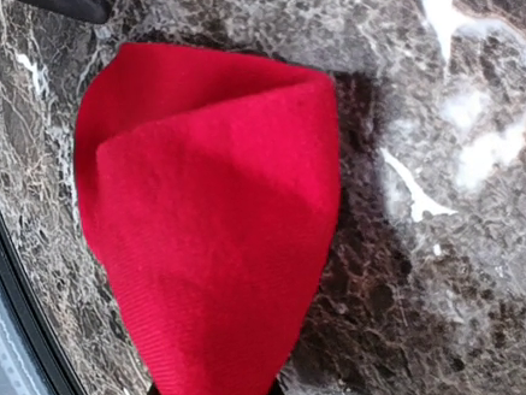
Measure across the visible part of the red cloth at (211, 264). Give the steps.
Real span ≈ 3.9 cm
Edges: (104, 264), (323, 264)
Span in pixels = 323 - 104 = 219 px
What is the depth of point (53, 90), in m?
0.139
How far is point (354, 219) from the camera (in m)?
0.080
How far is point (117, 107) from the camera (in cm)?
10.0
